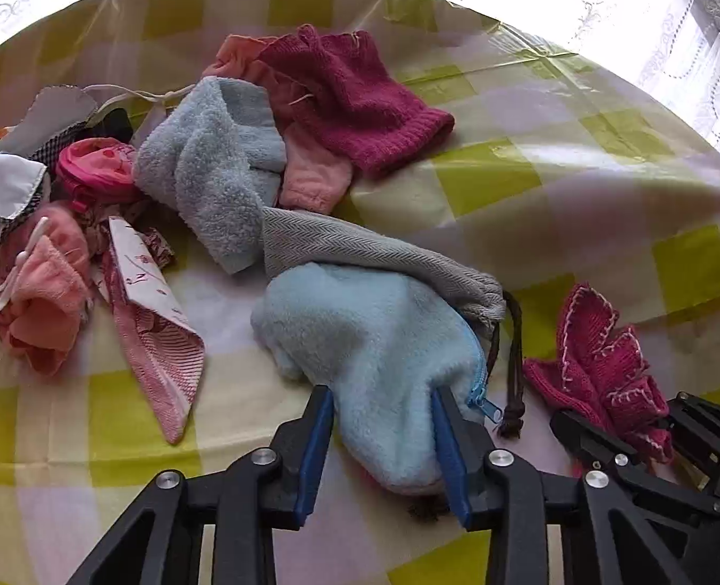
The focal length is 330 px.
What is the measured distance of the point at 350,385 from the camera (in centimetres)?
11.6

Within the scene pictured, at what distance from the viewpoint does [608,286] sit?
15.7cm

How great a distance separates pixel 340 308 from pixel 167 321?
81mm

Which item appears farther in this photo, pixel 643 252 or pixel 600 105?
pixel 600 105

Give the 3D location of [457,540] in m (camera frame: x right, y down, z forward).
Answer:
(0.039, 0.103, 0.105)

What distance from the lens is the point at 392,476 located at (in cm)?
9.7

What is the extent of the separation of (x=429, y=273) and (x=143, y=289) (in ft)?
0.435

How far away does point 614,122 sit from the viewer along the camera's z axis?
6.04 inches

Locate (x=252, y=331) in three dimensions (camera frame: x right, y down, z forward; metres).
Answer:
(-0.051, 0.018, 0.151)

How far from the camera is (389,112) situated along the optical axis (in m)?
0.207

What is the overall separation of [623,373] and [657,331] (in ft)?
0.203

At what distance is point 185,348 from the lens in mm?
133

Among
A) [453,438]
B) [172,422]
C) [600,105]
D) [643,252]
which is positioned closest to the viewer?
[453,438]

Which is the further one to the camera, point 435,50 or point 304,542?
point 435,50

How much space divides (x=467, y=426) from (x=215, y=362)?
0.360 ft

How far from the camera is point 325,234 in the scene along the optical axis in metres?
0.148

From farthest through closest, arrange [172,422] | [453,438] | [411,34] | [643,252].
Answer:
[411,34] → [643,252] → [172,422] → [453,438]

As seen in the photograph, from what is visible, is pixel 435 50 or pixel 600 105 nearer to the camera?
pixel 600 105

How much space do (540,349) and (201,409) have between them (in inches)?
7.19

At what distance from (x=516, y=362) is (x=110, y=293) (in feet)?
0.726

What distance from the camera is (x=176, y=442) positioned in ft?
0.362

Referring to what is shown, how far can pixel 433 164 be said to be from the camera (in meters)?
0.194

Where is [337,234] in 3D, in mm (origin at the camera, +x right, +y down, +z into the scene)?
(-10, -26, 148)
